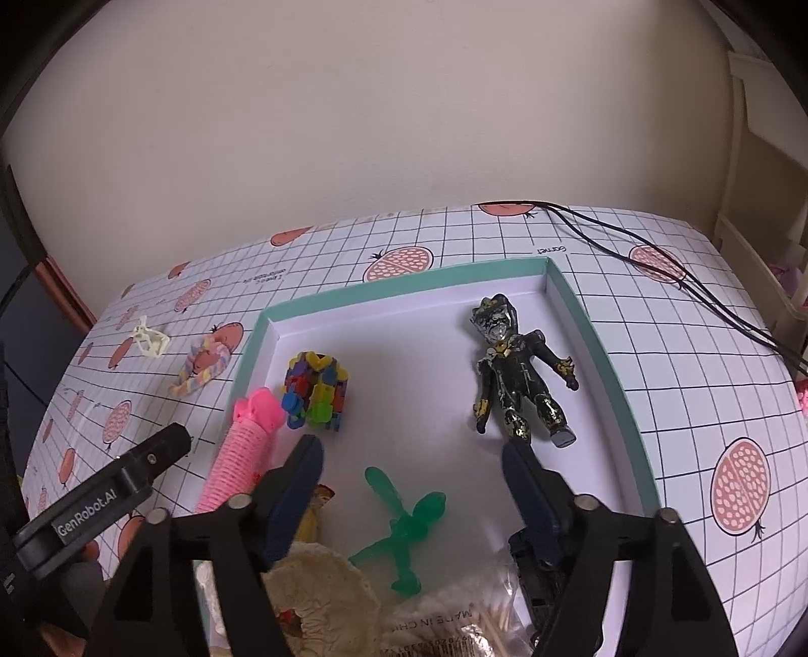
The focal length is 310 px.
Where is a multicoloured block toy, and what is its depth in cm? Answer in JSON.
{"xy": [315, 384], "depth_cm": 17.0}
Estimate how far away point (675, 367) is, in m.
0.16
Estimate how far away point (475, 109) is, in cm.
27.8
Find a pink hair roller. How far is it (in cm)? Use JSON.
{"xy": [248, 446], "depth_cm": 15.6}
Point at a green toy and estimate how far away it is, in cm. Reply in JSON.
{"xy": [408, 527], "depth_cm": 13.2}
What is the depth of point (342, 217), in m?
0.41
